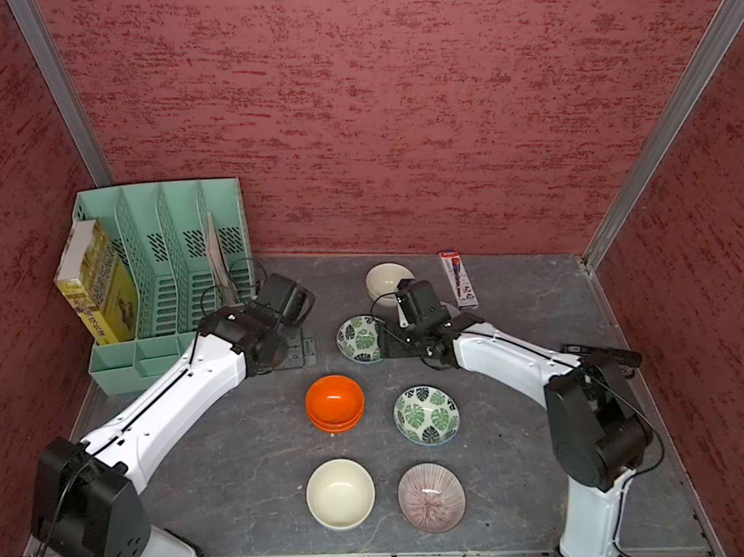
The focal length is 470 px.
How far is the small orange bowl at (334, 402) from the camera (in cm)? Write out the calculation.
Endpoints: (305, 402), (363, 402)
True size ≈ 11.2 cm
Size in pixels = 363 − 305 = 58 px
Depth = focal length × true size ÷ size in pixels = 470 × 11.2 ÷ 58 = 90.8 cm
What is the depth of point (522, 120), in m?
0.971
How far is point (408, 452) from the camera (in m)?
0.907
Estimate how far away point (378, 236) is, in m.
1.230
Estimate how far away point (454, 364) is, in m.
0.710
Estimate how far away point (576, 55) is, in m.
0.873
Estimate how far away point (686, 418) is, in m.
0.937
